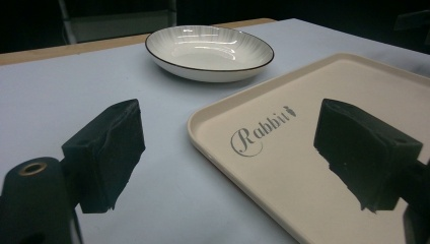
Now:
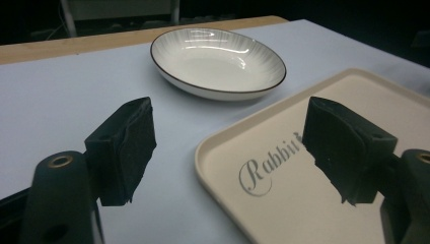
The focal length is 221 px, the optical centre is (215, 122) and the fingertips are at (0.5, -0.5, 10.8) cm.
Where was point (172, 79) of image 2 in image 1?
[166, 65]
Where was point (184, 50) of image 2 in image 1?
[177, 44]
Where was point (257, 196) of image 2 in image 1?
[248, 157]
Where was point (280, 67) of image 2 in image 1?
[268, 52]
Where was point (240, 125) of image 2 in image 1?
[231, 100]
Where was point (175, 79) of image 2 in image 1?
[169, 64]
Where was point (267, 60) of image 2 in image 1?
[257, 49]
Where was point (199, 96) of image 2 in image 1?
[192, 79]
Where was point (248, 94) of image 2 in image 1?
[238, 72]
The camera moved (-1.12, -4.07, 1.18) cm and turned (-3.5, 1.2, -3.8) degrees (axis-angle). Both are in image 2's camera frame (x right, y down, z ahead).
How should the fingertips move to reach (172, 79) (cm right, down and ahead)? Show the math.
In image 1: (166, 65)
Lens distortion: small
With the camera's turn undone = (166, 65) rotated by (3.5, -1.2, 3.8) degrees = (165, 47)
Parallax in y = 47 - 79 = -32 px
Pixels from centre = 47 - 122 = -75 px
Depth = (focal length · move down - pixels from centre · move ahead) / parallax = (221 · (-4.07) - (-75) · 1.18) / (-32) = (-899.47 - (-88.5)) / (-32) = -810.97 / (-32) = 25.3 cm
Right of the camera = (x - centre x) · depth / focal length = (172 - 215) · 25.3 / 221 = -4.9 cm
Down from the camera = (y - centre y) · depth / focal length = (79 - 122) · 25.3 / 221 = -4.9 cm
From the fingertips = (right, down, depth) - fingertips = (-4.9, -4.9, 25.3) - (0.5, -0.5, 10.8) = (-5.4, -4.4, 14.5) cm
If I closed now, would that point be between the fingertips? no
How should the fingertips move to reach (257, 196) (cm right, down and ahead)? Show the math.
In image 1: (248, 157)
Lens distortion: small
With the camera's turn undone = (248, 157) rotated by (3.5, -1.2, 3.8) degrees = (241, 145)
Parallax in y = 145 - 196 = -51 px
Pixels from centre = 145 - 122 = 23 px
Depth = (focal length · move down - pixels from centre · move ahead) / parallax = (221 · (-4.07) - 23 · 1.18) / (-51) = (-899.47 - 27.14) / (-51) = -926.61 / (-51) = 18.2 cm
Right of the camera = (x - centre x) · depth / focal length = (257 - 215) · 18.2 / 221 = 3.5 cm
Down from the camera = (y - centre y) · depth / focal length = (196 - 122) · 18.2 / 221 = 6.1 cm
From the fingertips = (right, down, depth) - fingertips = (3.5, 6.1, 18.2) - (0.5, -0.5, 10.8) = (3.0, 6.6, 7.4) cm
If I closed now, would that point be between the fingertips? no
